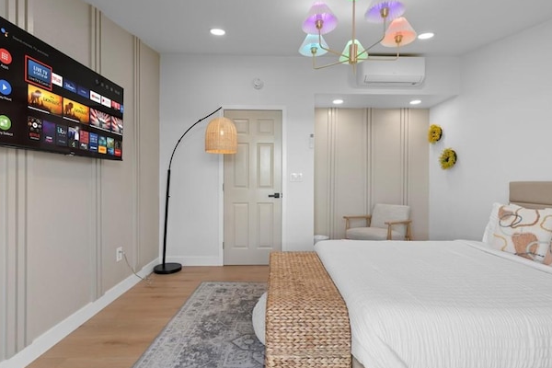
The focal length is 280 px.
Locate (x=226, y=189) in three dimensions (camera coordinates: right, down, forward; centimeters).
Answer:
(-65, 7, 368)

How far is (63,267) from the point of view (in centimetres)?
201

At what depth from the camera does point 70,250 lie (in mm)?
2094

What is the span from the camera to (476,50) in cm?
330

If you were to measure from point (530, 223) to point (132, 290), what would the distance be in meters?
3.53

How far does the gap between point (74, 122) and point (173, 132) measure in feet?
5.33

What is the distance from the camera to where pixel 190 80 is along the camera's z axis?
360 centimetres

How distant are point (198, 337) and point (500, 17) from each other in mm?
3809

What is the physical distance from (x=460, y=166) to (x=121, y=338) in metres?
4.04

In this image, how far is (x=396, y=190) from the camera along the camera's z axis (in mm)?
4204

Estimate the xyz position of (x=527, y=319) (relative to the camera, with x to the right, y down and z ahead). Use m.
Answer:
(1.04, 0.56, 1.14)

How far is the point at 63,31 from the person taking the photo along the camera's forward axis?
2.05 meters

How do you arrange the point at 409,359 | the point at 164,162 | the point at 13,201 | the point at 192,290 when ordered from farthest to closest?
the point at 164,162 → the point at 192,290 → the point at 13,201 → the point at 409,359

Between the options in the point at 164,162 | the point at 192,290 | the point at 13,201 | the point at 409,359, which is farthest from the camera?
the point at 164,162

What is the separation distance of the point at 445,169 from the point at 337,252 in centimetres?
267

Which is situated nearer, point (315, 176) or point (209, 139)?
point (209, 139)

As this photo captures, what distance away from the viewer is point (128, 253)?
287 cm

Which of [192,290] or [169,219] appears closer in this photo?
[192,290]

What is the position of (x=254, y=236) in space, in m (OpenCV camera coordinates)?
(-0.29, 0.71, 3.68)

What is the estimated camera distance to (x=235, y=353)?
1.75 meters

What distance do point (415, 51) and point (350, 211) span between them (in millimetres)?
2238

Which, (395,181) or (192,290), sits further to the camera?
(395,181)

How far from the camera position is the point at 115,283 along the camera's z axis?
2.64 metres
